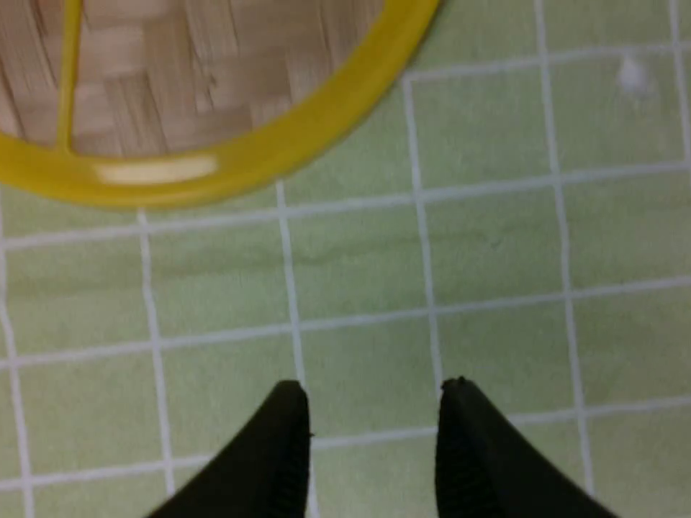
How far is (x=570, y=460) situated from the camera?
0.741 ft

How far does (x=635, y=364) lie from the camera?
22.7cm

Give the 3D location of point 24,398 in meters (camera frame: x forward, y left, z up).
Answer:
(0.221, 0.107, -0.047)

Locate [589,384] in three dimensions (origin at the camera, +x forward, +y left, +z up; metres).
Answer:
(0.226, -0.086, -0.044)

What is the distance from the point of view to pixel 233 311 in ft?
0.733

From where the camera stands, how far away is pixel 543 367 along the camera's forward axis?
0.741ft

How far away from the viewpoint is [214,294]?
22.3cm

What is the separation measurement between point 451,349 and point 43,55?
16.4 cm

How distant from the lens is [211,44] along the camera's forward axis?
0.216 meters

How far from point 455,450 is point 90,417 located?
0.161 m

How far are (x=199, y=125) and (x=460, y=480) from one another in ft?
0.506

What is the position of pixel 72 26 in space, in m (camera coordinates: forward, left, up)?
(0.210, 0.086, 0.074)

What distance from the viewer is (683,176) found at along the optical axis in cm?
22.8

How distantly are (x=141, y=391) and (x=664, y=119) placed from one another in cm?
20.4

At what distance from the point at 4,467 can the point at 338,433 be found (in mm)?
112

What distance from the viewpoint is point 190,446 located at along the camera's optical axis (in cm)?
22.2

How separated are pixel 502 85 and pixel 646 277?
0.084m

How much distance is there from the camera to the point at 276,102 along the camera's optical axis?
21.4 centimetres
